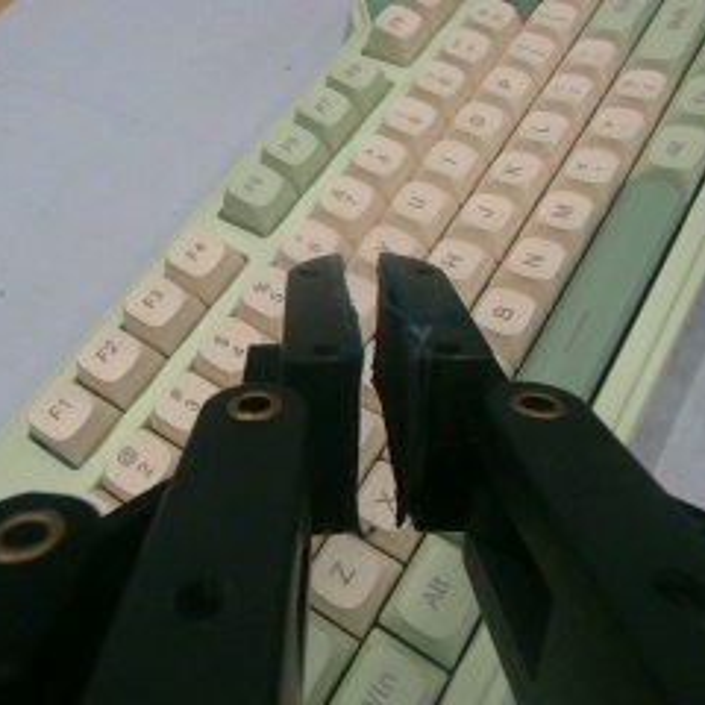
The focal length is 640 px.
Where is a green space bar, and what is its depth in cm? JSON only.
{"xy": [588, 324], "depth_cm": 15.8}
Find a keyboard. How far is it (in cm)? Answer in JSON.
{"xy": [518, 139], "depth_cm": 19.4}
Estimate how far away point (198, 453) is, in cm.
6.8
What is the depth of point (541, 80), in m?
0.21
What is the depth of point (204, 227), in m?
0.20
